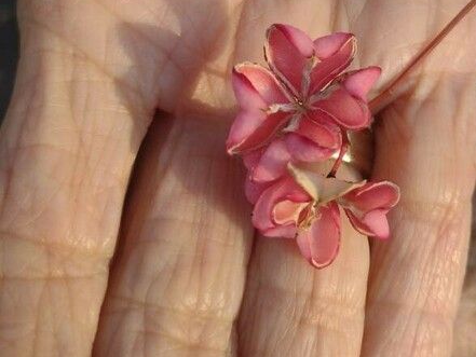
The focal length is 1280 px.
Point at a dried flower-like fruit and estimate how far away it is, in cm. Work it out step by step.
Location: (314, 136)
Opposite edges: (301, 252), (334, 32)
Span in the image = √((334 - 301)² + (252 - 32)²) = 222 px
True span ≈ 3.5 cm
Distance from the camera = focal length × true span / span in the image = 1280 × 3.5 / 222 = 20.2 cm
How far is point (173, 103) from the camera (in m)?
0.219
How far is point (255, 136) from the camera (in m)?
0.204
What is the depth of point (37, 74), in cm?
21.4
